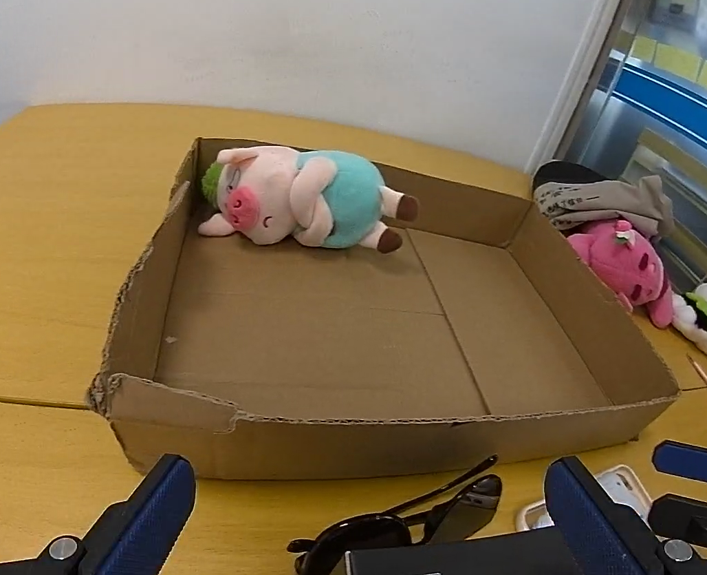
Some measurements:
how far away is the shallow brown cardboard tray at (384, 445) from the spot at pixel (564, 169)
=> I get 918 millimetres.
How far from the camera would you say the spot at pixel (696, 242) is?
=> Close to 726 millimetres.
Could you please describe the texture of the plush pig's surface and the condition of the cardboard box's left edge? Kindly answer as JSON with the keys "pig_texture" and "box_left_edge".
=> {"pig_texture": "soft and fuzzy", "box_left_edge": "rough and torn"}
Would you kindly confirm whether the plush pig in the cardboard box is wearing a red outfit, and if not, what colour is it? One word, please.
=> Turquoise
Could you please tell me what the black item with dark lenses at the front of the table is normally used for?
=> Shielding eyes from sunlight
